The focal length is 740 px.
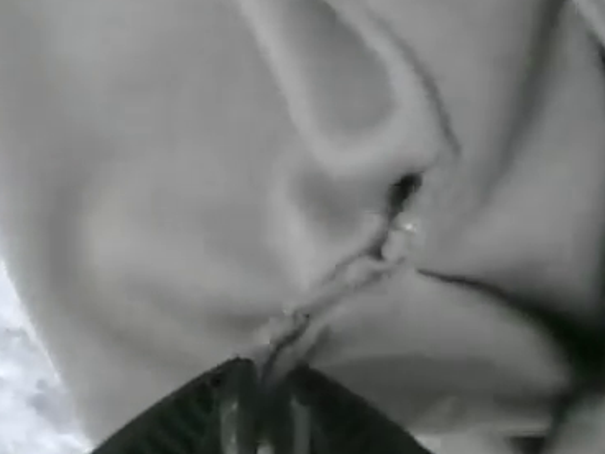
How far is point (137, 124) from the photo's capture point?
13.3 cm

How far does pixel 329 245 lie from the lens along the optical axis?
13.3 centimetres

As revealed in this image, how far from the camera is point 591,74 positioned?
0.115m

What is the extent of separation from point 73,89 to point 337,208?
0.166 ft

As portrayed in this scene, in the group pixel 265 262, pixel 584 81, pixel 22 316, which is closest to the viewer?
pixel 584 81

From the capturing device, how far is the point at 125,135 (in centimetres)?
13.4

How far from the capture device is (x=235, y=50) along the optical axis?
0.405 feet

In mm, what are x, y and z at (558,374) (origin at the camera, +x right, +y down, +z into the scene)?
(46, 27, 135)

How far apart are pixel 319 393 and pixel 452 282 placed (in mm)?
32

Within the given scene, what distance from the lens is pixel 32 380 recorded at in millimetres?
180

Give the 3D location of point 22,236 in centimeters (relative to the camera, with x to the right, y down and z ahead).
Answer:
(-5.5, 0.2, 14.7)

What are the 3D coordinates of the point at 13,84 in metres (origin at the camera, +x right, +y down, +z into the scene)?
(-0.050, -0.025, 0.132)

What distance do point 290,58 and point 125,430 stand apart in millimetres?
63

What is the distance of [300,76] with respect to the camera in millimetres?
122

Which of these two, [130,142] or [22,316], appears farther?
[22,316]

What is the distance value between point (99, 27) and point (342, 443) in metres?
0.078

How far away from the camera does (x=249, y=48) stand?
0.402 ft

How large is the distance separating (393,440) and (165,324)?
0.196 feet

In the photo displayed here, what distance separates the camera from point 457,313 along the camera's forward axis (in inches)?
5.26

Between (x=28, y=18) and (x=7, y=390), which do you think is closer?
(x=28, y=18)

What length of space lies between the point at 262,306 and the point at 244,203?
0.021m

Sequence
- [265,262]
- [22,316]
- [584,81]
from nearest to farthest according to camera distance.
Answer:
[584,81] < [265,262] < [22,316]

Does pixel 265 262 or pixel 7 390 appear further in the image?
pixel 7 390
